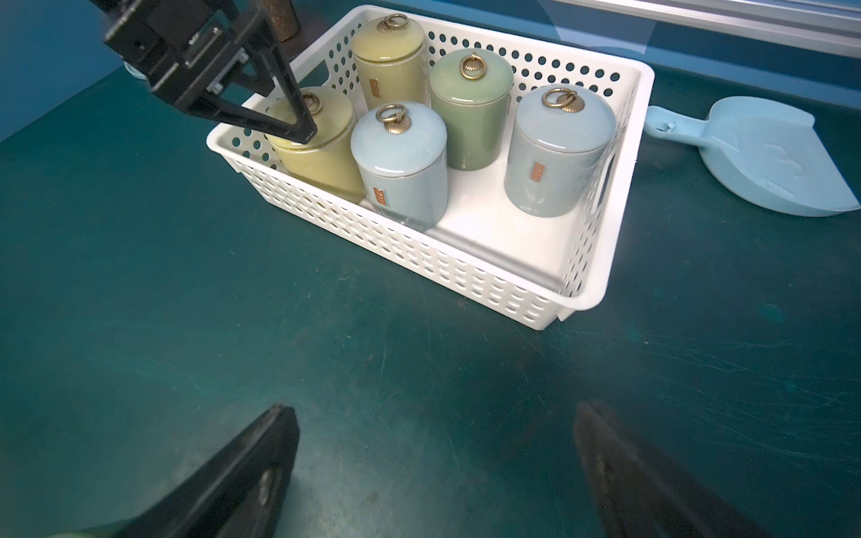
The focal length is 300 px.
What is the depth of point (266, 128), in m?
0.218
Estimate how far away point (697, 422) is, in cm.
22.4
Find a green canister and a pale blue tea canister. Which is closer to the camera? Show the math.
Green canister: pixel (471, 75), depth ≈ 27.8 cm
Pale blue tea canister: pixel (399, 135), depth ≈ 24.6 cm
Compare the depths: 24.6 < 27.8
Answer: pale blue tea canister
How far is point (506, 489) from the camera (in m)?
0.210
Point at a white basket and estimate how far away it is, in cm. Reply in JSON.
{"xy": [530, 266], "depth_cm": 29.1}
